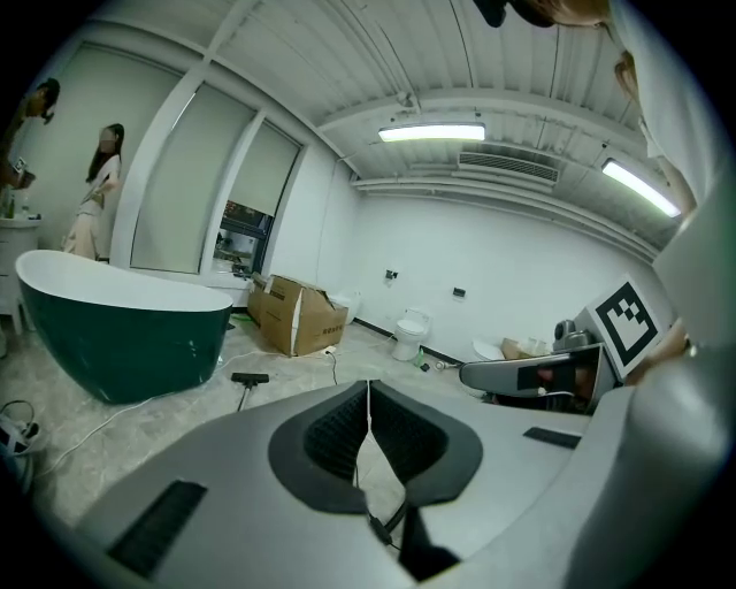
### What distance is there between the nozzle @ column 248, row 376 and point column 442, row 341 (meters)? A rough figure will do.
2.54 meters.

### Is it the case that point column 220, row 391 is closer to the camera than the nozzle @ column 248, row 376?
Yes.

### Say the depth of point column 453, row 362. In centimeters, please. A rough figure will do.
243 centimeters.

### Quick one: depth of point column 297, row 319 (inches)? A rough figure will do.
57 inches.

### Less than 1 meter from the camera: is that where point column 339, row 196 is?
No.

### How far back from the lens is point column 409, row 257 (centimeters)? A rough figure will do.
287 centimeters.

